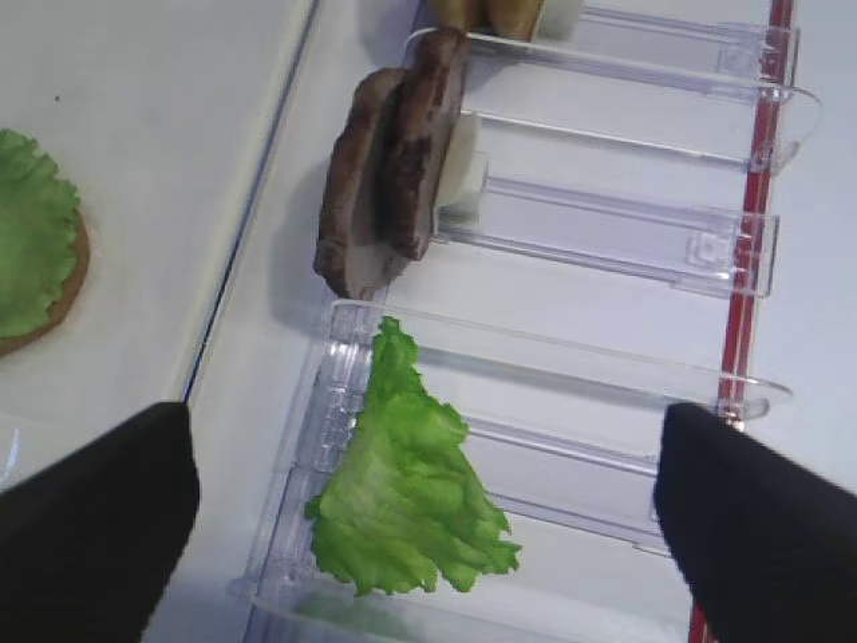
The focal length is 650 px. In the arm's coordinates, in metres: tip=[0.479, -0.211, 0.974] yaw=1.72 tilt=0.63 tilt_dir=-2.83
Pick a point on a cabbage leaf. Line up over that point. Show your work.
Cabbage leaf: at (409, 497)
Going straight down, the gripper lands at: (458, 476)
Offset right in the picture ≈ -0.018 m
Offset up in the picture ≈ -0.006 m
Picture right, in the arm's axes = (cos(yaw), sin(yaw)) = (cos(1.72), sin(1.72)) = (-0.149, 0.989)
Picture up, in the arm's axes = (-sin(yaw), cos(yaw)) = (-0.989, -0.149)
Move = offset right × picture right + offset up × picture up = -0.018 × (-0.149, 0.989) + (-0.006) × (-0.989, -0.149) = (0.009, -0.017) m
Target = tip + move = (0.479, -0.211) + (0.009, -0.017) = (0.488, -0.228) m
Distance to move = √(0.009² + (-0.017)²) = 0.019 m
Lined up already (within 0.02 m)? 0.019 < 0.02, so yes
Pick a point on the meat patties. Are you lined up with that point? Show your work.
Meat patties: at (390, 181)
Going straight down, the gripper lands at: (458, 476)
Offset right in the picture ≈ -0.024 m
Offset up in the picture ≈ 0.099 m
Picture right, in the arm's axes = (cos(yaw), sin(yaw)) = (cos(1.72), sin(1.72)) = (-0.149, 0.989)
Picture up, in the arm's axes = (-sin(yaw), cos(yaw)) = (-0.989, -0.149)
Move = offset right × picture right + offset up × picture up = -0.024 × (-0.149, 0.989) + 0.099 × (-0.989, -0.149) = (-0.094, -0.038) m
Target = tip + move = (0.479, -0.211) + (-0.094, -0.038) = (0.385, -0.249) m
Distance to move = √((-0.094)² + (-0.038)²) = 0.101 m
Lined up (within 0.02 m)? 0.101 ≥ 0.02, so no
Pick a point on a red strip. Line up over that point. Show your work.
Red strip: at (746, 268)
Going straight down, the gripper lands at: (458, 476)
Offset right in the picture ≈ 0.124 m
Offset up in the picture ≈ 0.091 m
Picture right, in the arm's axes = (cos(yaw), sin(yaw)) = (cos(1.72), sin(1.72)) = (-0.149, 0.989)
Picture up, in the arm's axes = (-sin(yaw), cos(yaw)) = (-0.989, -0.149)
Move = offset right × picture right + offset up × picture up = 0.124 × (-0.149, 0.989) + 0.091 × (-0.989, -0.149) = (-0.108, 0.109) m
Target = tip + move = (0.479, -0.211) + (-0.108, 0.109) = (0.371, -0.102) m
Distance to move = √((-0.108)² + 0.109²) = 0.153 m
Lined up already (within 0.02 m)? 0.153 ≥ 0.02, so no
